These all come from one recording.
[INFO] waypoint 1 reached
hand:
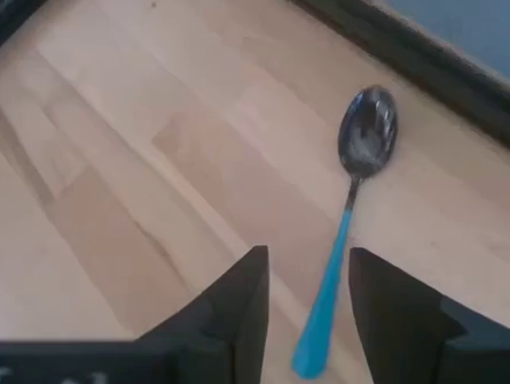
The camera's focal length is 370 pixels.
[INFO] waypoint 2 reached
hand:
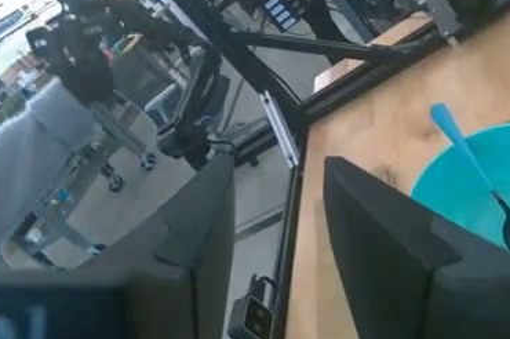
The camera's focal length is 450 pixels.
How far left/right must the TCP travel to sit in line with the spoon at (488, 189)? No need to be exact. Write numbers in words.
Twenty-three centimetres right.

